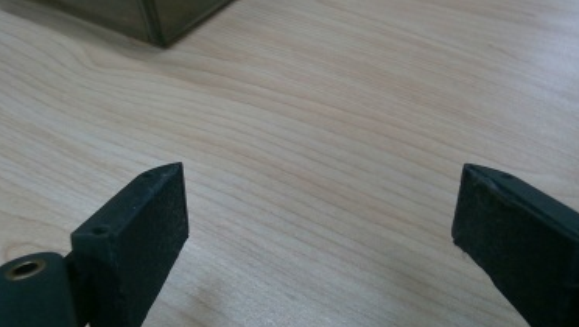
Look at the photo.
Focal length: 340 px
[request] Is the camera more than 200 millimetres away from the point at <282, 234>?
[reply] No.
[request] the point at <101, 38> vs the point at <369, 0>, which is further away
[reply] The point at <369, 0>.
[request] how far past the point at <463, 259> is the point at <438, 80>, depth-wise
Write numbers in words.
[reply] Sixty-four millimetres.
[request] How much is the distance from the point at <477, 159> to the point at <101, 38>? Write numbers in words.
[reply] Two hundred sixteen millimetres.
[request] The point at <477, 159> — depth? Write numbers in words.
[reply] One hundred forty-nine millimetres.
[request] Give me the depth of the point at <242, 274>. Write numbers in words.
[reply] One hundred fifteen millimetres.
